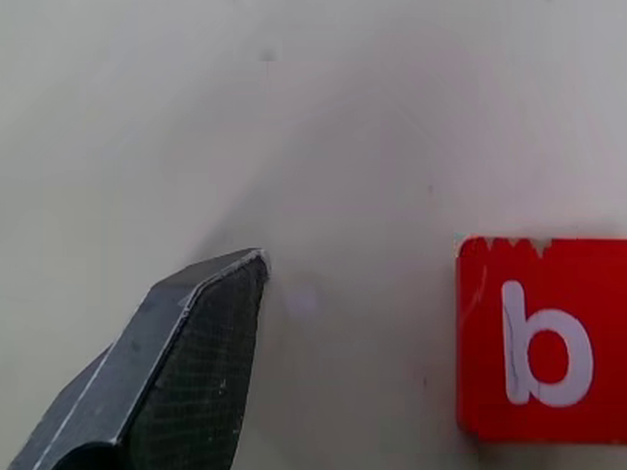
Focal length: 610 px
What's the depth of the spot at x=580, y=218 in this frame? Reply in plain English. 0.106 metres from the camera.
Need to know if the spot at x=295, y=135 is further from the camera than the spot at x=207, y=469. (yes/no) yes
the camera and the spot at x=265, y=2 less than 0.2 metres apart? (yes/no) yes
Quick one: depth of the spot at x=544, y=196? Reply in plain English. Around 0.108 metres.
